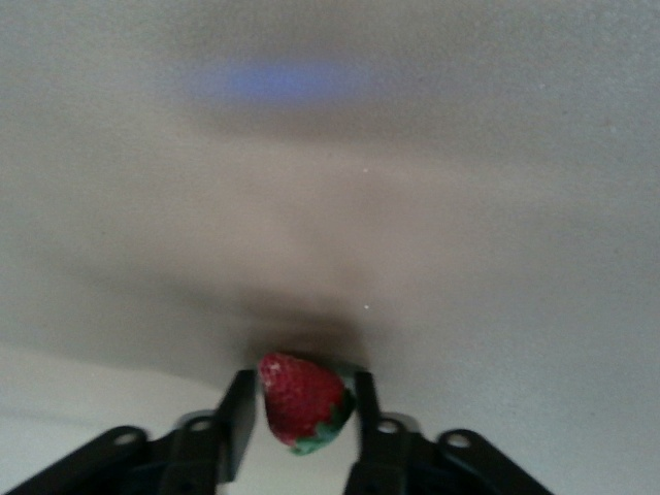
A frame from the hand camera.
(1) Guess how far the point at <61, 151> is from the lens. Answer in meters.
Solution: The point at <61, 151> sits 0.109 m from the camera.
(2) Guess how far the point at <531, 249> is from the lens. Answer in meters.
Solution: The point at <531, 249> sits 0.119 m from the camera.
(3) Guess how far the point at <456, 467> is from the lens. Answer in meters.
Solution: The point at <456, 467> sits 0.100 m from the camera.
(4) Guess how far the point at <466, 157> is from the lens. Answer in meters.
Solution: The point at <466, 157> sits 0.104 m from the camera.
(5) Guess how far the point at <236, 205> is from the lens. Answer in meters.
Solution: The point at <236, 205> sits 0.116 m from the camera.
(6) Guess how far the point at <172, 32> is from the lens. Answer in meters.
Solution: The point at <172, 32> sits 0.092 m from the camera.
